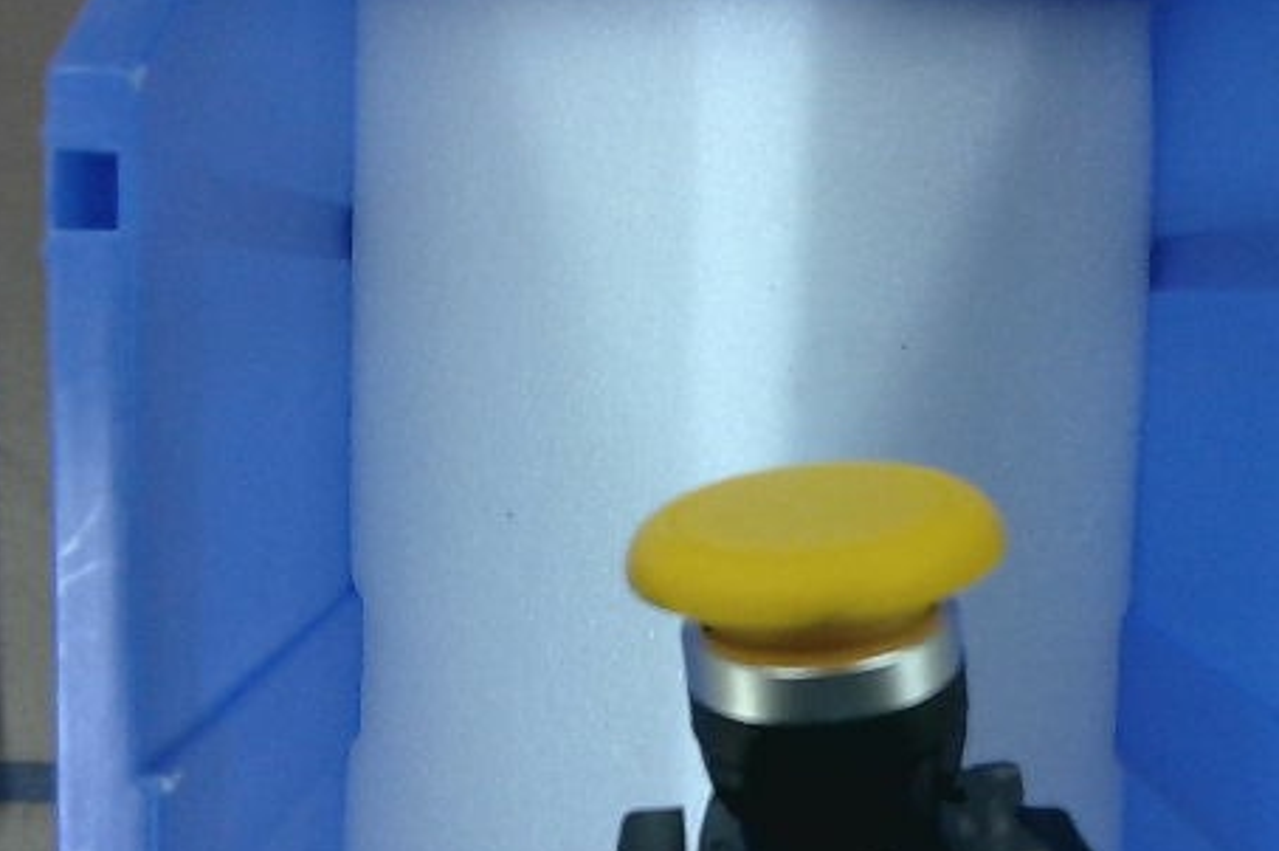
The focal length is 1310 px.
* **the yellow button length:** 4cm
